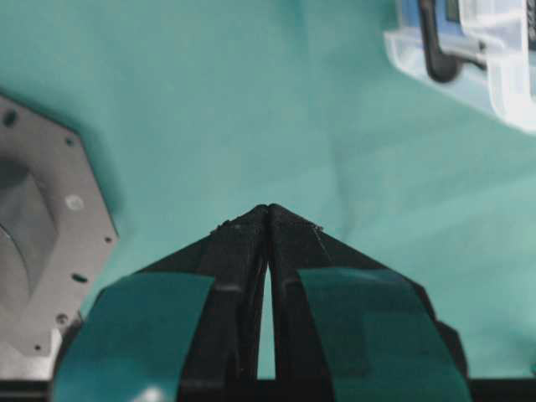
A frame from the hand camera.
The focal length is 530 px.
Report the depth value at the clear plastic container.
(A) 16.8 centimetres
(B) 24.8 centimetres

B

